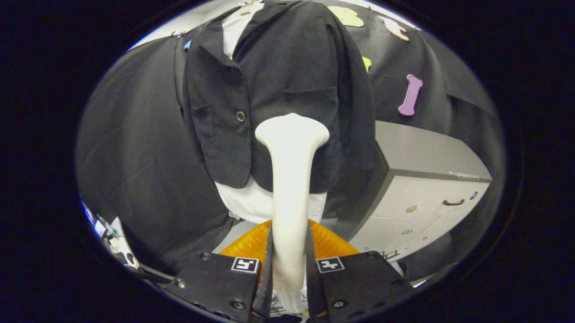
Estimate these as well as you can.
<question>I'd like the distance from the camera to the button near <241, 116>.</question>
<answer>Its depth is about 25.9 cm.</answer>
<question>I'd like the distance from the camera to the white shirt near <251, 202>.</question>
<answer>Its depth is about 39.4 cm.</answer>
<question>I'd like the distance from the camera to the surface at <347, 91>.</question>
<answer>Its depth is about 22.6 cm.</answer>
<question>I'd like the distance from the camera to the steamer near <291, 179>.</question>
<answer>Its depth is about 13.4 cm.</answer>
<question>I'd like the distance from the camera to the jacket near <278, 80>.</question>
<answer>Its depth is about 21.5 cm.</answer>
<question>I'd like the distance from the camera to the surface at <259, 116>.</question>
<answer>Its depth is about 25.7 cm.</answer>
